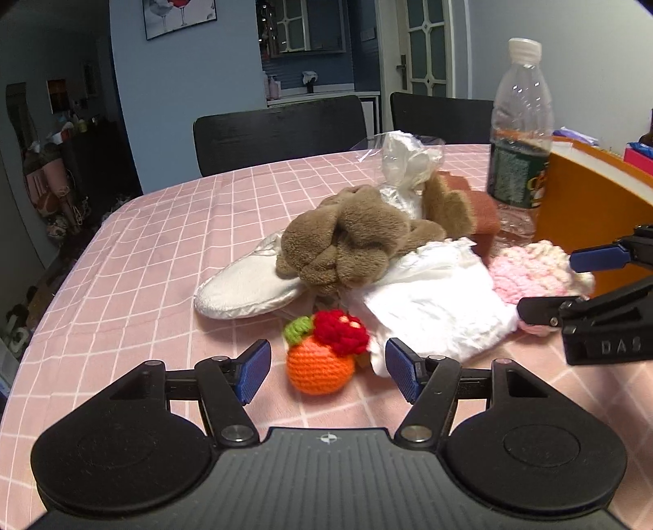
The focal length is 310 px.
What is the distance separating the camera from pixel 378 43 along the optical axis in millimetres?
1549

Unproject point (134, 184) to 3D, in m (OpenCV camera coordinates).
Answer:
(-2.089, -0.934, 2.711)

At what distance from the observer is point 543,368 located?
0.169 m

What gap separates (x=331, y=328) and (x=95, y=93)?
3994 mm

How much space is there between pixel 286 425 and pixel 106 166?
130.06 inches

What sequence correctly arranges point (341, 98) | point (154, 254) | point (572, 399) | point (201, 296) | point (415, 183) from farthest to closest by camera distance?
point (341, 98), point (154, 254), point (415, 183), point (201, 296), point (572, 399)

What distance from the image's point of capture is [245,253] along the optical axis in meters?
0.320

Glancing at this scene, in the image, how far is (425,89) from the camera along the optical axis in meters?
1.495

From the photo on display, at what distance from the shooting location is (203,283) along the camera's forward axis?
25.7 centimetres

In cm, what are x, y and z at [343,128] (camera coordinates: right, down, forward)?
(3.3, -33.2, 65.7)

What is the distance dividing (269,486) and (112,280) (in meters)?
0.358

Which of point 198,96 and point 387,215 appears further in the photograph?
point 198,96

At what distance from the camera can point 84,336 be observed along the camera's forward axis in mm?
223

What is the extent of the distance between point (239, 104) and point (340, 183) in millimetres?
1476

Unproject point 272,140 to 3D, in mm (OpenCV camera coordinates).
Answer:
(-125, -290, 627)

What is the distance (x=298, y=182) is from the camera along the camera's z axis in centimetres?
48.5

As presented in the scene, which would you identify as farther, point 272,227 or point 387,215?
point 272,227

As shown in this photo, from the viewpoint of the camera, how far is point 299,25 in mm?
2011

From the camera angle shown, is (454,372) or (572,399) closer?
(454,372)

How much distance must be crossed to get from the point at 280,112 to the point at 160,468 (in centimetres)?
70.8

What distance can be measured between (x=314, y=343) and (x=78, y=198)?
9.505ft

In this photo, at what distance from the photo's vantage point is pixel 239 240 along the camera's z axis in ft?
1.130

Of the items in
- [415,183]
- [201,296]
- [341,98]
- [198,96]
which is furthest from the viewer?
[198,96]
